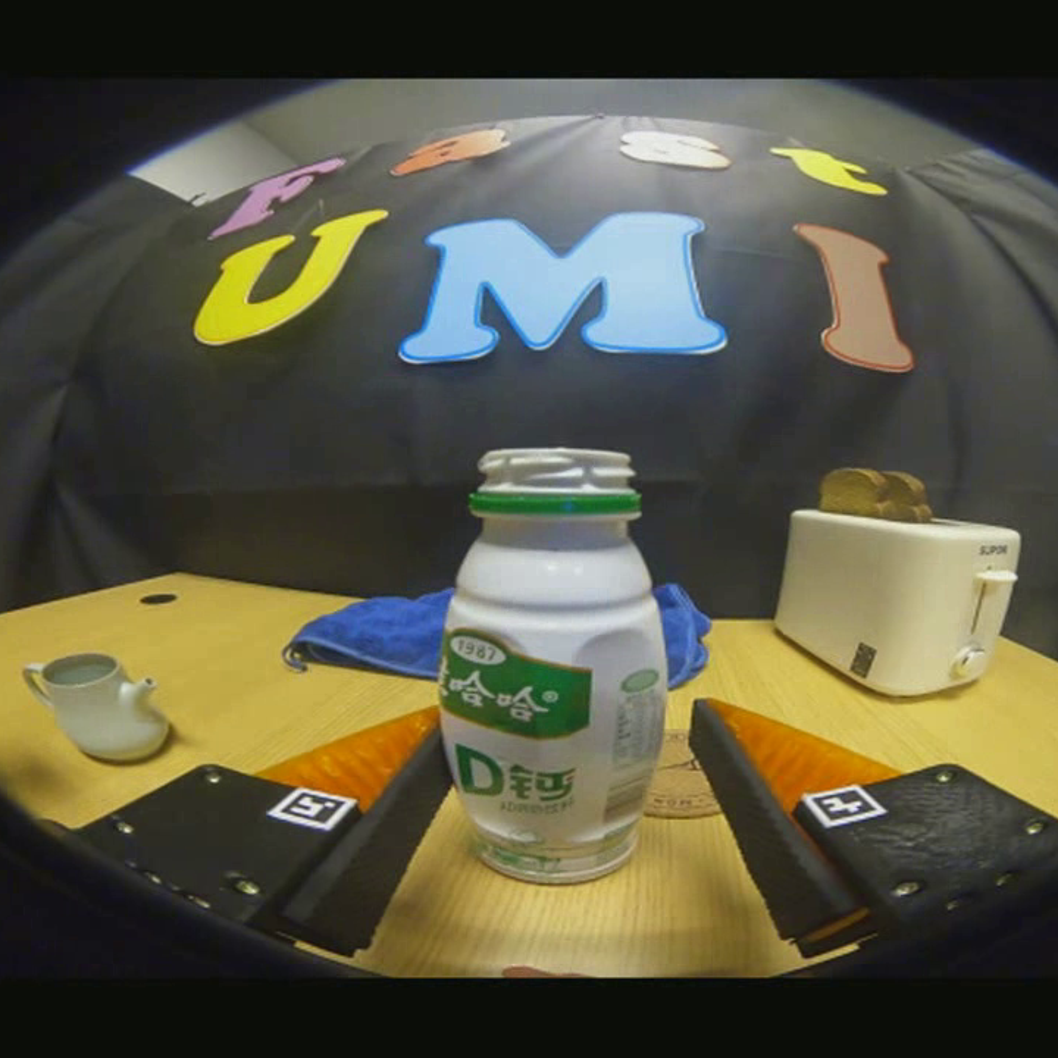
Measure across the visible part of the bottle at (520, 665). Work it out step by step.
True size: about 5.7 cm
Opposite edges: (441, 665), (666, 665)
Size in the image = 666 - 441 = 225 px
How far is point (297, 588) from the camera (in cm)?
53.5
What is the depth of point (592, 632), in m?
0.097
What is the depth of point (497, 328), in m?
0.404
